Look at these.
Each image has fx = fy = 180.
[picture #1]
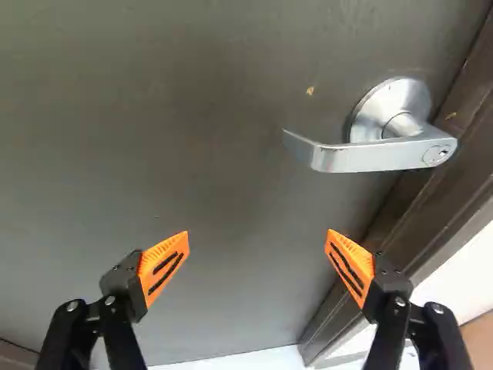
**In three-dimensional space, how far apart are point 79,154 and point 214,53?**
About 163 millimeters

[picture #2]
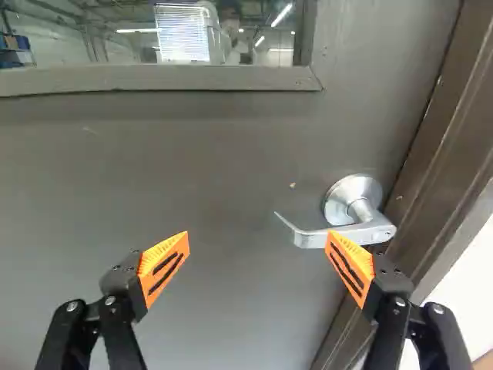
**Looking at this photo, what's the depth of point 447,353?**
About 77 millimeters

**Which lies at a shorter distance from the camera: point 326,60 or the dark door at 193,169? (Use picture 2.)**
Point 326,60

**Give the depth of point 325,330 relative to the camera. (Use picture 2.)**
About 475 millimeters

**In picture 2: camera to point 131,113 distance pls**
About 181 millimeters

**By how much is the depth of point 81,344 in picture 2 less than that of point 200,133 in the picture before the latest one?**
86 millimeters

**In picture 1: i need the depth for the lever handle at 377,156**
About 144 millimeters

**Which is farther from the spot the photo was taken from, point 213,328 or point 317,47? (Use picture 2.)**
Point 213,328

